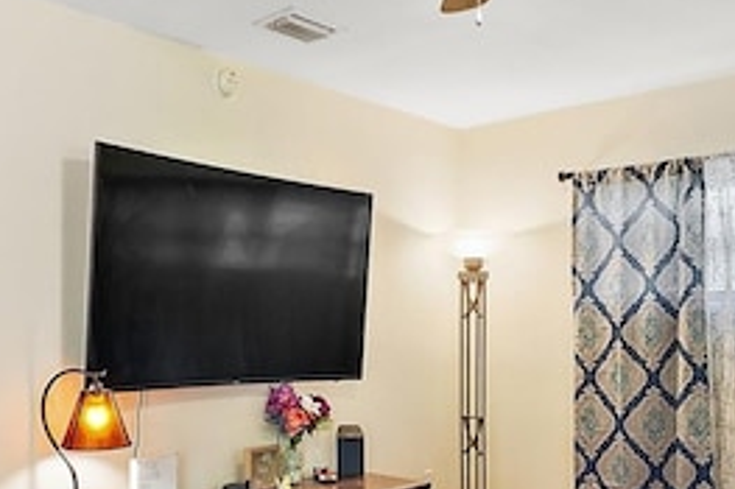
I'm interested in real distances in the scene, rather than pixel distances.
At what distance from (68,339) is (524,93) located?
97.3 inches

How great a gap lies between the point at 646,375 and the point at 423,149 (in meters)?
1.57

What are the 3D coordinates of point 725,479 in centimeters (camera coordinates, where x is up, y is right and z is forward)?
(-103, 152, 396)

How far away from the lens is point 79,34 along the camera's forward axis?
304 centimetres

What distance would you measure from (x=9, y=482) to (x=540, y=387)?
278 cm

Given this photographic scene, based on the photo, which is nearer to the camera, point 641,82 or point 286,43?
point 286,43

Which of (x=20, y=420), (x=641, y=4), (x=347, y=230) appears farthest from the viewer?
(x=347, y=230)

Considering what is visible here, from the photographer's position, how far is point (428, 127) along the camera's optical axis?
4758mm

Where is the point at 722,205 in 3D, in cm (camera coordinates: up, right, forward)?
(15, 149, 404)

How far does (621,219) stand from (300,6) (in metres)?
1.97

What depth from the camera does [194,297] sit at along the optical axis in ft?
10.4

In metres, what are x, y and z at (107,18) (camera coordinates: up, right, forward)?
(0.80, -0.94, 3.12)

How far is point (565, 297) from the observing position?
14.9ft

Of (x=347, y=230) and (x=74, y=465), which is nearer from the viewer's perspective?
(x=74, y=465)

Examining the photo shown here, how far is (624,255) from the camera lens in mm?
4282

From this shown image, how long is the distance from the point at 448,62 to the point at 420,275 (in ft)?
4.04

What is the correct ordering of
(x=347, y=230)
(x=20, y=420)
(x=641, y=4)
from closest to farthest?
1. (x=20, y=420)
2. (x=641, y=4)
3. (x=347, y=230)

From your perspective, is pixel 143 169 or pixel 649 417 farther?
pixel 649 417

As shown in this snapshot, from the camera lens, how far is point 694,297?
406 cm

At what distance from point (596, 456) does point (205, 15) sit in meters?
2.68

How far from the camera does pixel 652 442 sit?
13.4 feet

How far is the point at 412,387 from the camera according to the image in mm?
4502

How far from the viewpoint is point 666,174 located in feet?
13.8
